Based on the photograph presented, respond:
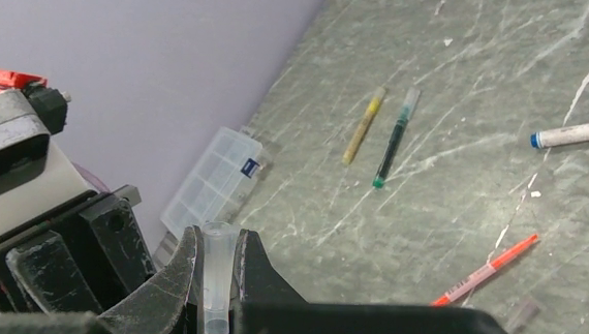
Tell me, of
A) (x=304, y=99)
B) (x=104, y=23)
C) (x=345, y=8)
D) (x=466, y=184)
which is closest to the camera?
(x=466, y=184)

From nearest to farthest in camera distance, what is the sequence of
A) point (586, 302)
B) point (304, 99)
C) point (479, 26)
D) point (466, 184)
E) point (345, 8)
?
point (586, 302)
point (466, 184)
point (479, 26)
point (304, 99)
point (345, 8)

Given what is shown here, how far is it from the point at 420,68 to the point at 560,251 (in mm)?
305

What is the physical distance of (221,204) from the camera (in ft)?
2.258

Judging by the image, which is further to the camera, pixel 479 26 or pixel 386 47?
pixel 386 47

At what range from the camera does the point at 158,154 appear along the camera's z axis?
76.1cm

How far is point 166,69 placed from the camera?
741 millimetres

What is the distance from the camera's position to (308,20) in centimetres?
89.9

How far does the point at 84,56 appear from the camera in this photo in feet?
2.154

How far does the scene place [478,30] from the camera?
59.0cm

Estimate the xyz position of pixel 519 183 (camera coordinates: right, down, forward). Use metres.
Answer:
(0.213, 0.016, 0.452)

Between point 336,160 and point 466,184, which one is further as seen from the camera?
point 336,160

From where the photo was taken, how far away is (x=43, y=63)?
0.624m

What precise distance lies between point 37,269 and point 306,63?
68.5cm

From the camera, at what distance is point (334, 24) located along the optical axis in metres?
0.817

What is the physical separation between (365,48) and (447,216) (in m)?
0.342

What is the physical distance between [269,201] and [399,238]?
0.235m

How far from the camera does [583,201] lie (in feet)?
1.340

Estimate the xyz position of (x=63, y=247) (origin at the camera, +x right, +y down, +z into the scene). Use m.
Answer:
(-0.097, 0.034, 0.178)

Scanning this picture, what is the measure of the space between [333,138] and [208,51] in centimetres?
28.9

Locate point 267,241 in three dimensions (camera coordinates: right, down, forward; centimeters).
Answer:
(-4.0, 10.6, 63.3)

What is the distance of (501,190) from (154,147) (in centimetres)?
53.4

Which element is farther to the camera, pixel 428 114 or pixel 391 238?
pixel 428 114
